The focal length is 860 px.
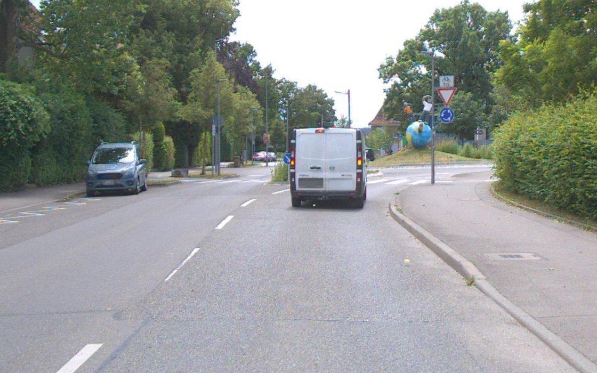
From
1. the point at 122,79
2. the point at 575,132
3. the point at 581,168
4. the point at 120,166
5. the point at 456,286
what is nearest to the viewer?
the point at 456,286

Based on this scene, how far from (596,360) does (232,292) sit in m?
4.23

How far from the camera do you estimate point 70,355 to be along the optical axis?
21.6ft

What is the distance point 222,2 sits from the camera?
71.3 meters

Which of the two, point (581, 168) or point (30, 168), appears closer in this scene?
point (581, 168)

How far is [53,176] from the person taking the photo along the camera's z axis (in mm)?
32953

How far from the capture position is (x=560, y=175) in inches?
657

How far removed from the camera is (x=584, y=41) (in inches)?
856

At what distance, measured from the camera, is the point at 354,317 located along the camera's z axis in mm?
7832

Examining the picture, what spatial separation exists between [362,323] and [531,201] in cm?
1401

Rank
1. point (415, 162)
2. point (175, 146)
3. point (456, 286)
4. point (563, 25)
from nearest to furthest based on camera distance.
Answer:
1. point (456, 286)
2. point (563, 25)
3. point (415, 162)
4. point (175, 146)

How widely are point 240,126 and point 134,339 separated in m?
68.4

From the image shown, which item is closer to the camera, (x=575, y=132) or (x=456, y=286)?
(x=456, y=286)

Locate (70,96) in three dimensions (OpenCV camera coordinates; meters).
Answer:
(-8.94, -3.37, 34.23)

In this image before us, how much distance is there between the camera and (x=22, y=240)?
1523 centimetres

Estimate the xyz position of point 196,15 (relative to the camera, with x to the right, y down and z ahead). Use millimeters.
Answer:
(-9291, -14883, 78447)

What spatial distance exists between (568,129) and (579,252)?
568 cm

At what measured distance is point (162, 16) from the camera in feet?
237

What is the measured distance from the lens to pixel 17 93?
27955 mm

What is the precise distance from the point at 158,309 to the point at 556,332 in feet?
11.9

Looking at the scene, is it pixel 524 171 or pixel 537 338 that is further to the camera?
pixel 524 171

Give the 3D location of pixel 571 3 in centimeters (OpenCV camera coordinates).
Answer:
(737, -470, 2270)

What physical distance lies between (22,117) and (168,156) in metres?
31.5
